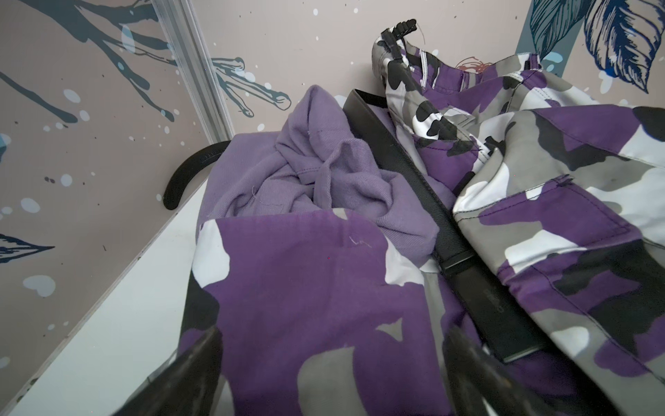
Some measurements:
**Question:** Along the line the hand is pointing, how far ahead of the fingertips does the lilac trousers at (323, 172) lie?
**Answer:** 15.4 cm

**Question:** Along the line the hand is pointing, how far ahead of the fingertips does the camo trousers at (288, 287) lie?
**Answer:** 3.4 cm

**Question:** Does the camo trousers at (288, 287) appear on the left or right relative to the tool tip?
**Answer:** Left

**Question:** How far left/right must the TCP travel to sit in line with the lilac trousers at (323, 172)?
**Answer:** Left 0.7 cm

